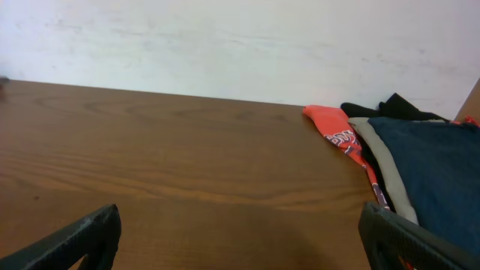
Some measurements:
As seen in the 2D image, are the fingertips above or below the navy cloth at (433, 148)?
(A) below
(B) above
A

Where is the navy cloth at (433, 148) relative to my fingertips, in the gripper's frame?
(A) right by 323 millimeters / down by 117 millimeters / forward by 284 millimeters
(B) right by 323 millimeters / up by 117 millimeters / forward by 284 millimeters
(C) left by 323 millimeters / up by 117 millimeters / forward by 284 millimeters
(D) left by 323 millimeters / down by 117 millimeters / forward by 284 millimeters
A

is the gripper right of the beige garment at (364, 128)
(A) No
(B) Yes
A

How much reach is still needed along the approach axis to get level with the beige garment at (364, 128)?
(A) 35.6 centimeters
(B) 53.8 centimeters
A

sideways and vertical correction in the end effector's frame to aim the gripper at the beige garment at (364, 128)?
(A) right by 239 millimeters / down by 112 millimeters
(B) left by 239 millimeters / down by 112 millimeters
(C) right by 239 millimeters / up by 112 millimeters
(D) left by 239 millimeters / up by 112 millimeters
A

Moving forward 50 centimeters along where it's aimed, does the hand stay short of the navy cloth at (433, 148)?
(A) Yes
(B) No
B

